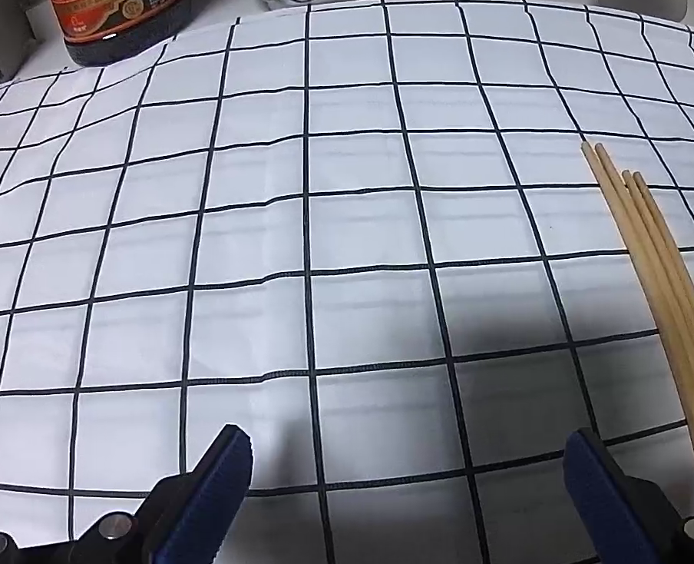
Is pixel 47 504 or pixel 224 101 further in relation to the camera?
pixel 224 101

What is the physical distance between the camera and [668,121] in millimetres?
227

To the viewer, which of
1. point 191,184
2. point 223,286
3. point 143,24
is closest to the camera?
point 223,286

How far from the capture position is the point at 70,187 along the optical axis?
21.2 cm

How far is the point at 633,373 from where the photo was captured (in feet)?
0.491

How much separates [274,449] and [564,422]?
0.320 ft

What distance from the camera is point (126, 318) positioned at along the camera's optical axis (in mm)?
172

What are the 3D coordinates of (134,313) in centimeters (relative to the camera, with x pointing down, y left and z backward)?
(1.1, 8.4, -17.3)

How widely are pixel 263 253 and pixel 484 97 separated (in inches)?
5.71

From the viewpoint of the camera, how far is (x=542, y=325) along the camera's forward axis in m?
0.163

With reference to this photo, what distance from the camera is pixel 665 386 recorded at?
145mm

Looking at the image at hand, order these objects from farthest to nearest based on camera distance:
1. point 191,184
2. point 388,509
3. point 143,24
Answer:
point 143,24 → point 191,184 → point 388,509

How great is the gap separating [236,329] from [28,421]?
0.096 metres

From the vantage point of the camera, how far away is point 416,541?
0.126 m

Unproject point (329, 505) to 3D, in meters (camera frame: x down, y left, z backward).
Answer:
(0.068, 0.007, -0.133)

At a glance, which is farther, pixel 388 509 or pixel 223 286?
pixel 223 286

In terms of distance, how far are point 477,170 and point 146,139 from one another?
0.167 m

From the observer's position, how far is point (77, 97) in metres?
0.255

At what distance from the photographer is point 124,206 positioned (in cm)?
20.3

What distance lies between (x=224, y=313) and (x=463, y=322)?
87mm

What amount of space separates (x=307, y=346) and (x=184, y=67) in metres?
0.189

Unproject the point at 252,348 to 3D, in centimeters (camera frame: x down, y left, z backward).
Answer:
(2.3, 3.4, -16.3)

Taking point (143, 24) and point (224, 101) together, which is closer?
point (224, 101)
